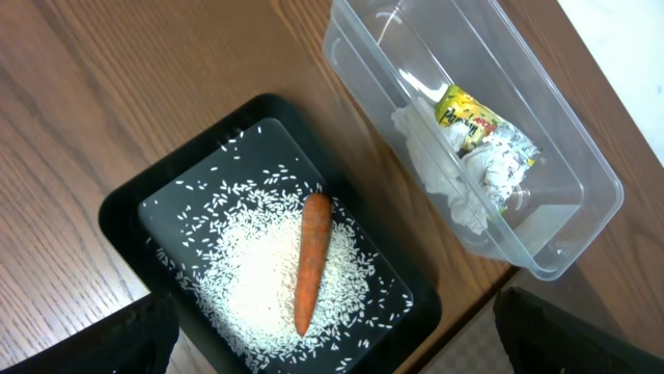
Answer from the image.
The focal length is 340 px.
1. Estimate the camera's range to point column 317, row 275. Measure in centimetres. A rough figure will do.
31
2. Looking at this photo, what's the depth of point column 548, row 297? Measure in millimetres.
396
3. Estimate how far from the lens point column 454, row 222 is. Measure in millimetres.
357
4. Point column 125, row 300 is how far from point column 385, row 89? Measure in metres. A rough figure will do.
0.29
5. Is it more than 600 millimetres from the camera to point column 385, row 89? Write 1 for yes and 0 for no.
0
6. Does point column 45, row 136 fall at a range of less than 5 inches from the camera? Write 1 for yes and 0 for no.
0
